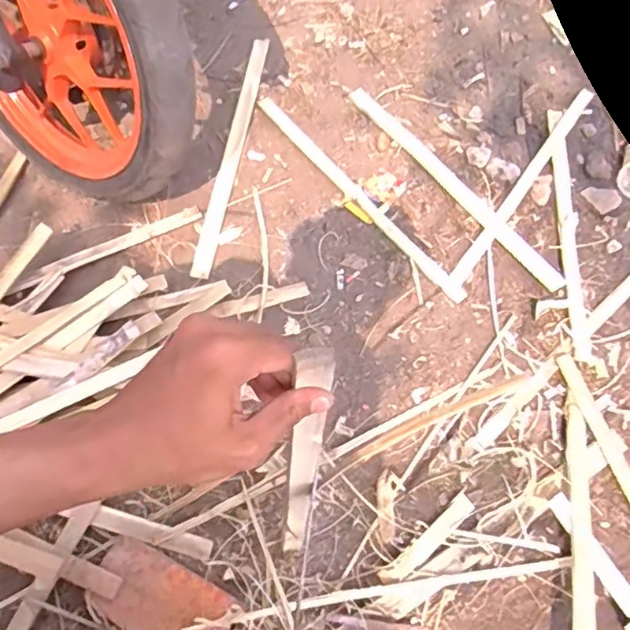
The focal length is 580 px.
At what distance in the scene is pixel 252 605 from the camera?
0.702 meters

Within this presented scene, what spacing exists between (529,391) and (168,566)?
21.86 inches

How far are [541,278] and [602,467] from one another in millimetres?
307

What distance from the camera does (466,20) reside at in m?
1.251

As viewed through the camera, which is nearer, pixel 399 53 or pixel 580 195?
pixel 580 195

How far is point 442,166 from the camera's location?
1052 mm

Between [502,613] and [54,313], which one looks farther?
[54,313]

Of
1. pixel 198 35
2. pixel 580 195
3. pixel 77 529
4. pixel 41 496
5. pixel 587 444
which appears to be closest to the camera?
pixel 41 496

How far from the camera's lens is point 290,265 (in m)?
0.944

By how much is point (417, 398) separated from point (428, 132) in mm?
529

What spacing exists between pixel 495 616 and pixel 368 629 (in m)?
0.166

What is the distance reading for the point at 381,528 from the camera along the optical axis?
76.9 centimetres

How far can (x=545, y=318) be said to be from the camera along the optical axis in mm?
909

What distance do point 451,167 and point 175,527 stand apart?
76.0cm

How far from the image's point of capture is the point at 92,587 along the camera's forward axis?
67.9 centimetres

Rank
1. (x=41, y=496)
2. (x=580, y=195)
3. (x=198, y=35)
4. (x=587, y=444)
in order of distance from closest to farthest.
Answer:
(x=41, y=496) → (x=587, y=444) → (x=580, y=195) → (x=198, y=35)

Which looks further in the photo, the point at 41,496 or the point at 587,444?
the point at 587,444

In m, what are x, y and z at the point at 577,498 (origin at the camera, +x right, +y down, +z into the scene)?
(0.350, 0.244, 0.768)

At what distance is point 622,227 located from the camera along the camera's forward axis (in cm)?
101.5

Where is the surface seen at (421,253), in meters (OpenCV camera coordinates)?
(0.178, -0.103, 0.961)

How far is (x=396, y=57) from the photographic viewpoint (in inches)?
46.20

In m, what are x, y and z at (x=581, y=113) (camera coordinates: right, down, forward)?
(0.519, -0.391, 1.121)

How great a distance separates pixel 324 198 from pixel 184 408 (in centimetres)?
75.5
